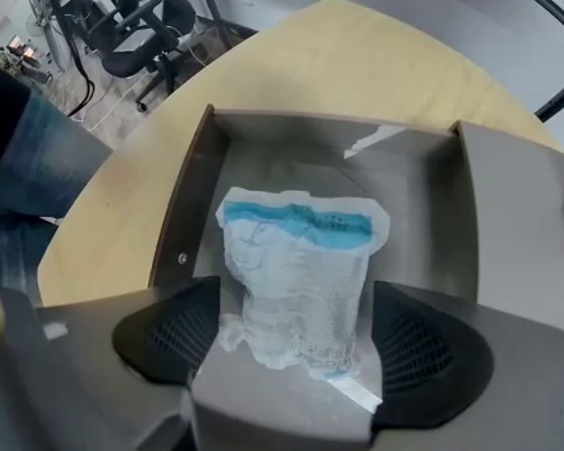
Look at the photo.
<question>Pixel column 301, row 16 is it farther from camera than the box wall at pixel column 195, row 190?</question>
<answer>yes</answer>
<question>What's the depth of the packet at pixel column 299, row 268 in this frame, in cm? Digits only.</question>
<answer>9.9</answer>
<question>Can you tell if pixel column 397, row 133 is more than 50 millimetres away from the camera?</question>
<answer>yes</answer>
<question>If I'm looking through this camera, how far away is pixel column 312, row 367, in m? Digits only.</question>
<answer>0.093</answer>
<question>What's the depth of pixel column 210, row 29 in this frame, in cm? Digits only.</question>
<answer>125.6</answer>
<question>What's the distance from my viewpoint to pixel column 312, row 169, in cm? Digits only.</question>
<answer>14.0</answer>
